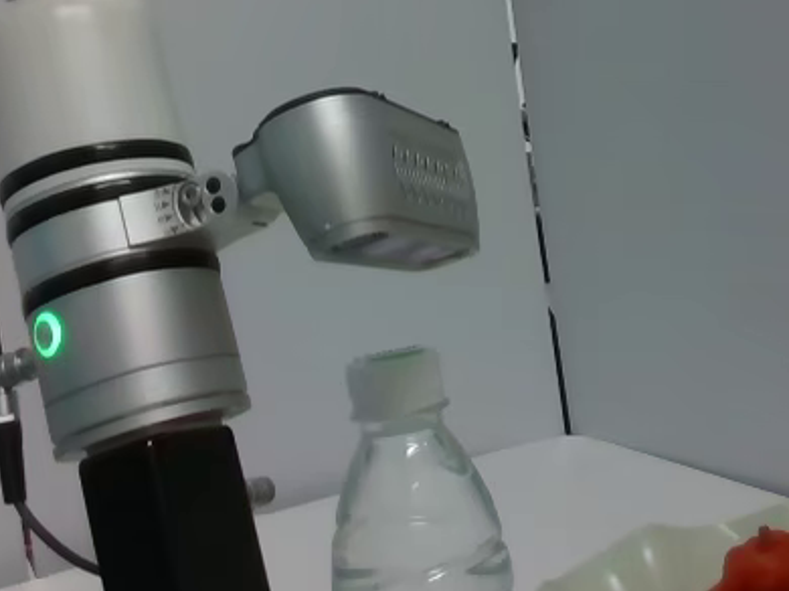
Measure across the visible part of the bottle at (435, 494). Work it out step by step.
Real span ≈ 4.8 cm
Edges: (342, 494), (488, 494)
Span in the image = 488 - 342 = 146 px
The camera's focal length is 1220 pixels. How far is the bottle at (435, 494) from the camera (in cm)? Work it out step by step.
Depth = focal length · real span / span in the image = 1220 · 4.8 / 146 = 40.1 cm
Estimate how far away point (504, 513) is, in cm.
80.2
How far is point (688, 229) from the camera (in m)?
0.817
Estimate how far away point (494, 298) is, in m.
0.966
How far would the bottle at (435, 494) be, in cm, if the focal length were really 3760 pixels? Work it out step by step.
Depth = focal length · real span / span in the image = 3760 · 4.8 / 146 = 123.6 cm
